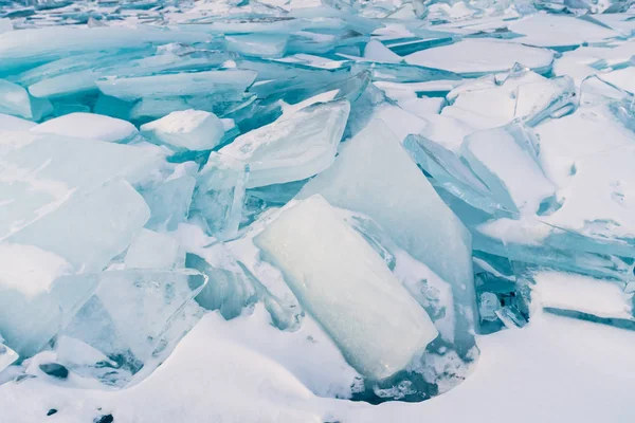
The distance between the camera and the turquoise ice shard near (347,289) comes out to 2.95 metres.
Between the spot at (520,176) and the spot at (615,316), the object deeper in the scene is the spot at (520,176).
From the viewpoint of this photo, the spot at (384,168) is 3.45 metres away.
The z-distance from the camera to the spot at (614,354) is 2.83 metres.
